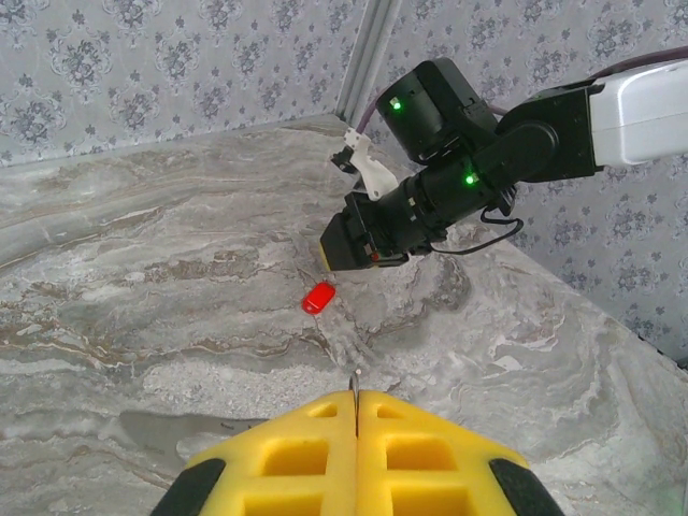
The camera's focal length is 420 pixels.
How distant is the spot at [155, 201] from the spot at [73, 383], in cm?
It's about 23.4 cm.
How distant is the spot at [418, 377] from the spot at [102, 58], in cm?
It's about 50.1 cm.
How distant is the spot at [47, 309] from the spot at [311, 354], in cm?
It's about 22.9 cm.
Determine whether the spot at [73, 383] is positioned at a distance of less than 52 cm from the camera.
yep
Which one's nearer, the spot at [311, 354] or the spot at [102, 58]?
The spot at [311, 354] is the nearer one.
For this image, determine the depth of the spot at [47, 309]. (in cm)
About 35.2 cm.
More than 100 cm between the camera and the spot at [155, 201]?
nope
